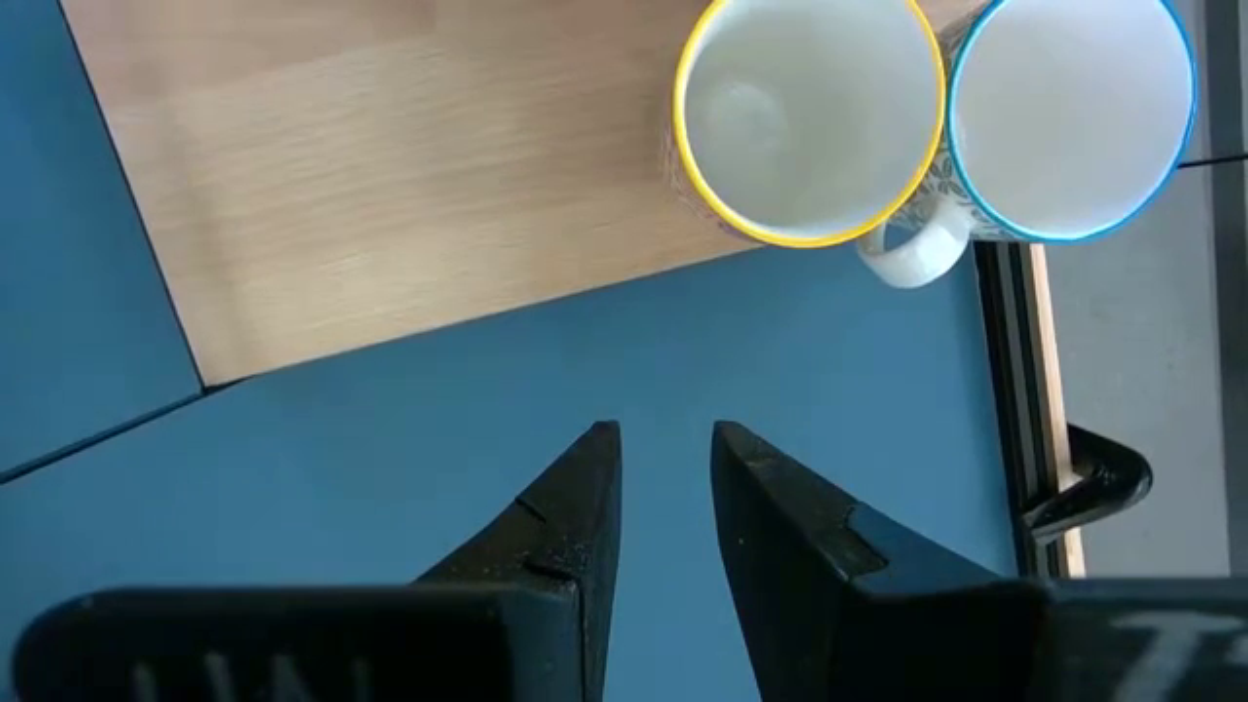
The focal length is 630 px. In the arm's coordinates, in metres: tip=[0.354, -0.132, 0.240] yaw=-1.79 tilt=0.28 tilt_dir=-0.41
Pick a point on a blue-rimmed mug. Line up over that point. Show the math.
Blue-rimmed mug: pixel (1073, 106)
Going straight down, the gripper lands at: (616, 343)
Gap right in the picture ≈ 0.145 m
Gap up in the picture ≈ 0.091 m
Picture right, in the arm's axes = (cos(yaw), sin(yaw)) = (cos(-1.79), sin(-1.79)) = (-0.217, -0.976)
Picture up, in the arm's axes = (-sin(yaw), cos(yaw)) = (0.976, -0.217)
Move = gap right × picture right + gap up × picture up = 0.145 × (-0.217, -0.976) + 0.091 × (0.976, -0.217) = (0.057, -0.161) m
New position = tip + move = (0.354, -0.132) + (0.057, -0.161) = (0.411, -0.293) m
Distance to move = √(0.057² + (-0.161)²) = 0.171 m
Lined up before moving (within 0.02 m)? 0.171 ≥ 0.02, so no
